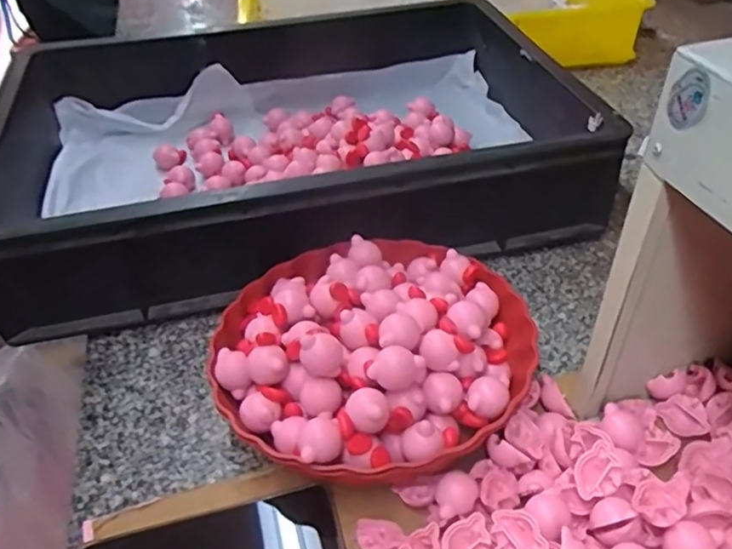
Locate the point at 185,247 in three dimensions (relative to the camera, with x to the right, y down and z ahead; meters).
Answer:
(-0.149, -0.022, 0.533)

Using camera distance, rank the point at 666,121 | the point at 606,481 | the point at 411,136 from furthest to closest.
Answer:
the point at 411,136 > the point at 606,481 > the point at 666,121

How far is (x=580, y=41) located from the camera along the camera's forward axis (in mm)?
905

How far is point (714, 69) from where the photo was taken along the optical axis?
0.277 m

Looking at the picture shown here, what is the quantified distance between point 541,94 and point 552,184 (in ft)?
0.555

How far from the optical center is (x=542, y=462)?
1.366ft

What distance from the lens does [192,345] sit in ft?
1.830

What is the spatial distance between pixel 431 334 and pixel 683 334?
175 mm

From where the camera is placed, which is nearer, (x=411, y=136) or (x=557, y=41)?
(x=411, y=136)

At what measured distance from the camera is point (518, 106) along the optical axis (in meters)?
0.756

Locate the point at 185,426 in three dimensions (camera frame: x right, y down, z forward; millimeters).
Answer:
(-139, 118, 492)

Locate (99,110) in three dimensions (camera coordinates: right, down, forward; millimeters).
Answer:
(-326, -201, 801)

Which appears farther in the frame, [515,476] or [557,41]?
[557,41]

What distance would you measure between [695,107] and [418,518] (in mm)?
298

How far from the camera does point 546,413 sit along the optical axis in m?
0.456

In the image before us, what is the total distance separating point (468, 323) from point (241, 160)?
407 millimetres

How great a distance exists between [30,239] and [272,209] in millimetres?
179

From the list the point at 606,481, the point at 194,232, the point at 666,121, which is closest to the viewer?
the point at 666,121

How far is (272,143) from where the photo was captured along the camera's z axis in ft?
2.508

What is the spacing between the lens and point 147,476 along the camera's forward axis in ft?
1.500

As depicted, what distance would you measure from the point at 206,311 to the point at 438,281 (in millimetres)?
218

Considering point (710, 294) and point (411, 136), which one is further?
point (411, 136)

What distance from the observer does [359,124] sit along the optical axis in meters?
0.703
